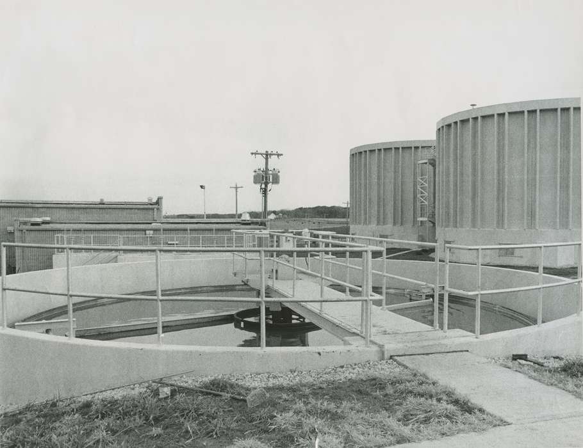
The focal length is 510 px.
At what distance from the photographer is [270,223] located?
32.0 meters

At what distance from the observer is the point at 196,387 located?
177 inches

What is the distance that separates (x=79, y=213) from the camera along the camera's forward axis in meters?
33.1

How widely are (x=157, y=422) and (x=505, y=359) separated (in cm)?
380

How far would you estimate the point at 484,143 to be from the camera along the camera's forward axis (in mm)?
19438

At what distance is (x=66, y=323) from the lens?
10.3m

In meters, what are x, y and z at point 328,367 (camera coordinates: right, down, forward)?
(0.37, 1.42, 5.08)

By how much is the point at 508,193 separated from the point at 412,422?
55.0ft

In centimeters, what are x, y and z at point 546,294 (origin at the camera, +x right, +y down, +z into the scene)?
(505, 140, 1016)

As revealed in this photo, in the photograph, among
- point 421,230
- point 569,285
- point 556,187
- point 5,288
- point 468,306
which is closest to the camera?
point 5,288

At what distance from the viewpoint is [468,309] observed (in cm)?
1173

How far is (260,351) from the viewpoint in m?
5.05

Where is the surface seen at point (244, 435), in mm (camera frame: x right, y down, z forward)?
(-320, 1438, 3484)

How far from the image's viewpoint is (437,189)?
2327 cm

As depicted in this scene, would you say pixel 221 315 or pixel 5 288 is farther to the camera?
pixel 221 315

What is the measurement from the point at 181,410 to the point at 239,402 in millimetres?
469

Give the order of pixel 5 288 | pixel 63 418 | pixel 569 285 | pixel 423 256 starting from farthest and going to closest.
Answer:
pixel 423 256
pixel 569 285
pixel 5 288
pixel 63 418

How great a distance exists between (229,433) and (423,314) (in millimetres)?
8312

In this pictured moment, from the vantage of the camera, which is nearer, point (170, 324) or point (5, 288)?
point (5, 288)

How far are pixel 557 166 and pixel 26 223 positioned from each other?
85.3ft

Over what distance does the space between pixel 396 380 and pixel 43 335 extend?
3.73m

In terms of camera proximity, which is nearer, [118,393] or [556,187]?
[118,393]

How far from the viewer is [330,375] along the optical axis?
483 cm
